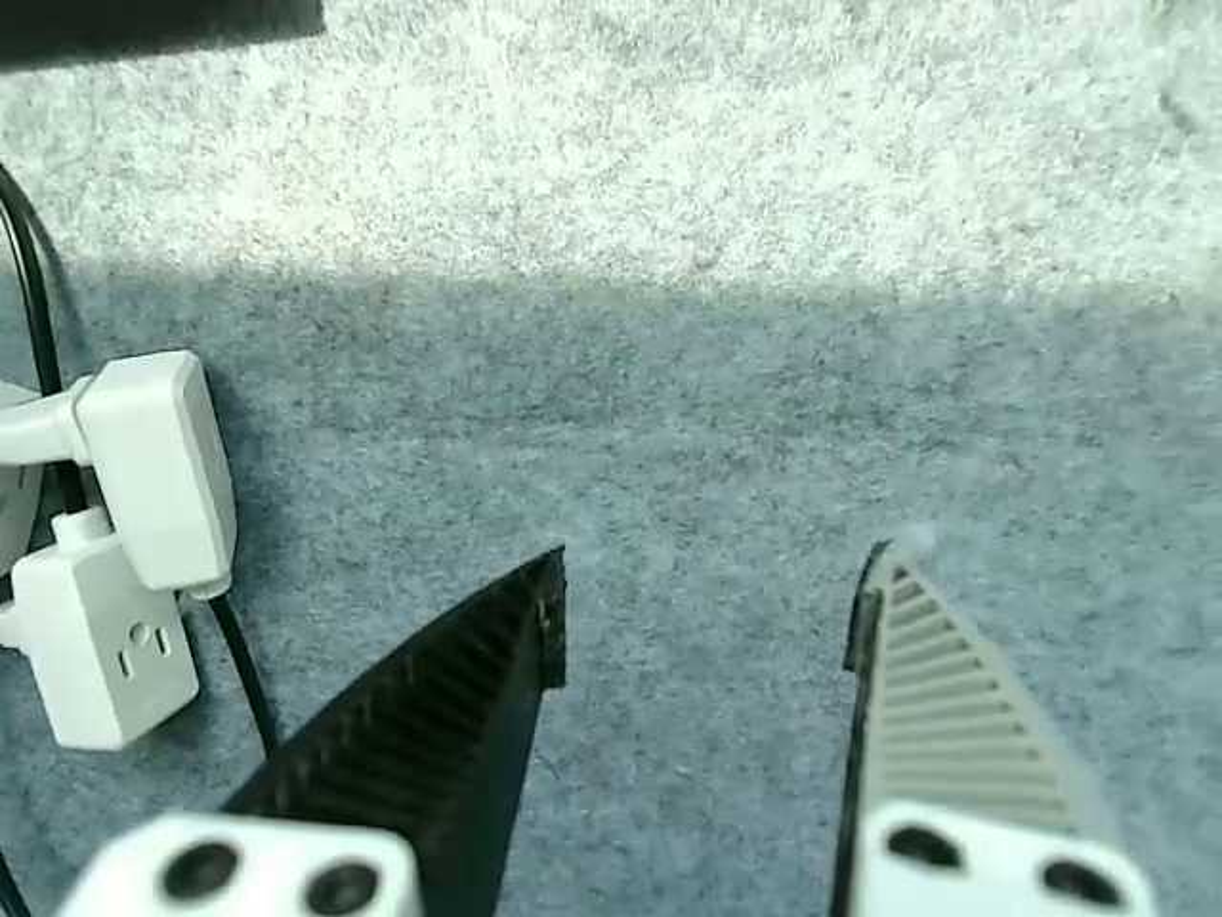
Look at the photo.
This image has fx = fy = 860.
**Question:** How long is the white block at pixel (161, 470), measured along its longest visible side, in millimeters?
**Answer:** 52 mm

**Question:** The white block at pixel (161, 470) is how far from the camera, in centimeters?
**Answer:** 17.8 cm

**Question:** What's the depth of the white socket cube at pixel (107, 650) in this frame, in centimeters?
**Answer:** 19.7 cm

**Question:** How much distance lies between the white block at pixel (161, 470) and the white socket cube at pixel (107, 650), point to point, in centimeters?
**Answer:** 5.0 cm

